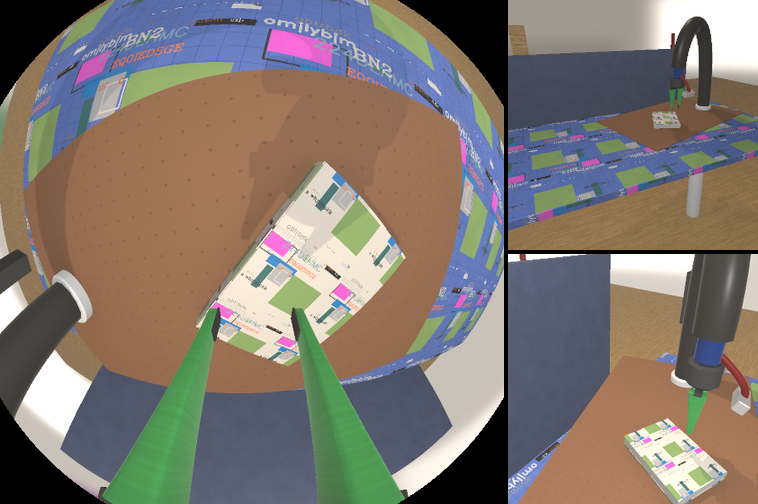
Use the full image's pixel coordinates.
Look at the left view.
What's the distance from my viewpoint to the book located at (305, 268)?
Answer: 13.7 centimetres
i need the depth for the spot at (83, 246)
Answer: 15.4 centimetres
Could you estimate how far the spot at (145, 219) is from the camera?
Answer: 14.3 centimetres
